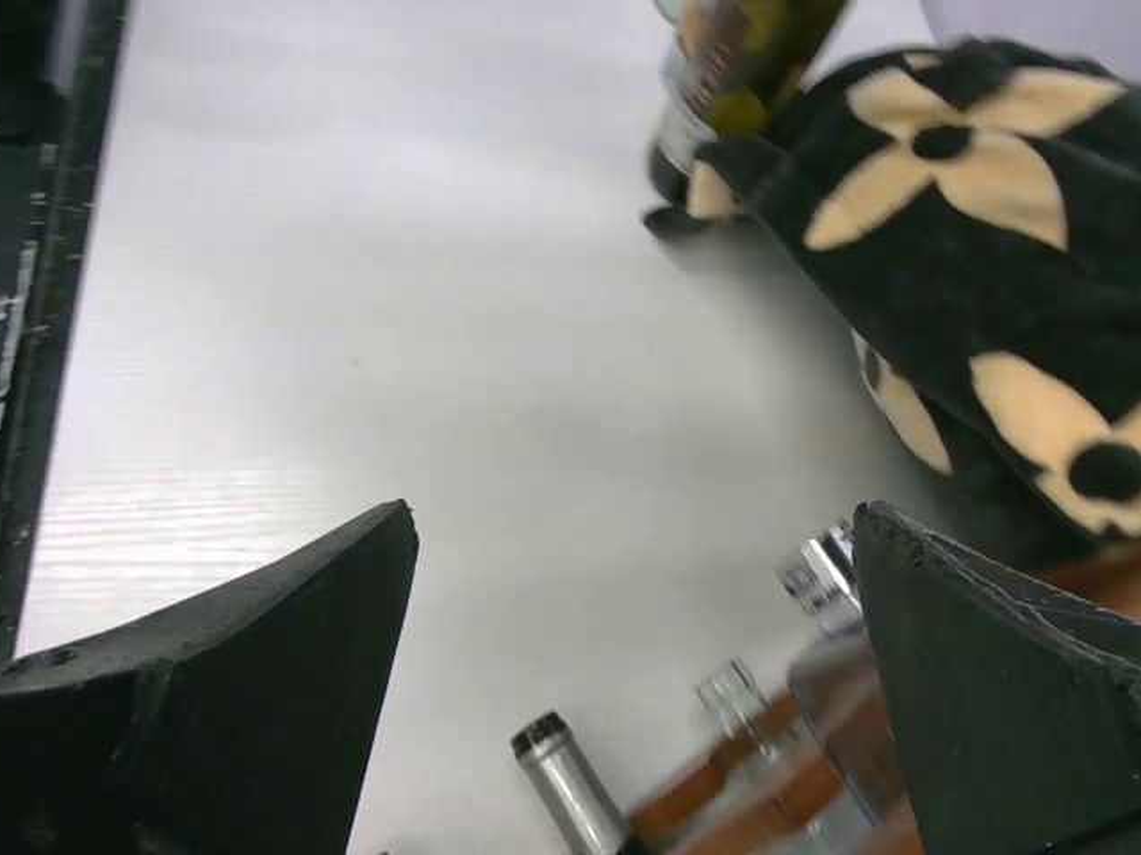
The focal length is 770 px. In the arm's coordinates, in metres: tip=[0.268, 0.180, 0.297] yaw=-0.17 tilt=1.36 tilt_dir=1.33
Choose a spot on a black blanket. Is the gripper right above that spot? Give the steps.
Black blanket: pixel (1124, 325)
Where the gripper would land: (447, 698)
Offset right in the image ≈ 0.249 m
Offset up in the image ≈ 0.140 m
Image right, in the arm's axes = (cos(yaw), sin(yaw)) = (cos(-0.17), sin(-0.17)) = (0.986, -0.169)
Image up, in the arm's axes = (-sin(yaw), cos(yaw)) = (0.169, 0.986)
Move = offset right * image right + offset up * image up = 0.249 * (0.986, -0.169) + 0.140 * (0.169, 0.986) = (0.269, 0.096) m
New position = tip + move = (0.268, 0.180) + (0.269, 0.096) = (0.537, 0.276) m
Distance to move = sqrt(0.269^2 + 0.096^2) = 0.286 m
Lined up (within 0.02 m)? 0.286 >= 0.02, so no
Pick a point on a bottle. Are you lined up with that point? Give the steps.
Bottle: pixel (557, 766)
Where the gripper would land: (447, 698)
Offset right in the image ≈ 0.049 m
Offset up in the image ≈ -0.033 m
Image right, in the arm's axes = (cos(yaw), sin(yaw)) = (cos(-0.17), sin(-0.17)) = (0.986, -0.169)
Image up, in the arm's axes = (-sin(yaw), cos(yaw)) = (0.169, 0.986)
Move = offset right * image right + offset up * image up = 0.049 * (0.986, -0.169) + (-0.033) * (0.169, 0.986) = (0.043, -0.041) m
New position = tip + move = (0.268, 0.180) + (0.043, -0.041) = (0.311, 0.139) m
Distance to move = sqrt(0.043^2 + (-0.041)^2) = 0.059 m
Lined up (within 0.02 m)? 0.059 >= 0.02, so no
